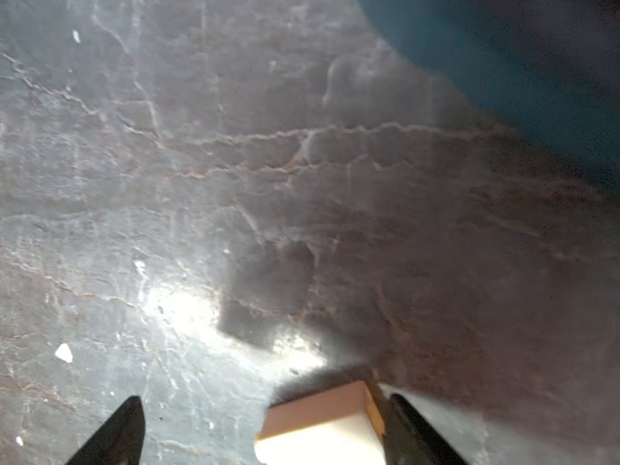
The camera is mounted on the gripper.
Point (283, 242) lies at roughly 10.7 centimeters from the camera.
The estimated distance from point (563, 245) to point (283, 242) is 7.7 centimeters.
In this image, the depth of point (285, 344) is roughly 11.4 centimeters.
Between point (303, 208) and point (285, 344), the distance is 4.6 centimeters.
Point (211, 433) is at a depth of 12.5 centimeters.
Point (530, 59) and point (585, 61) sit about 1.1 centimeters from each other.
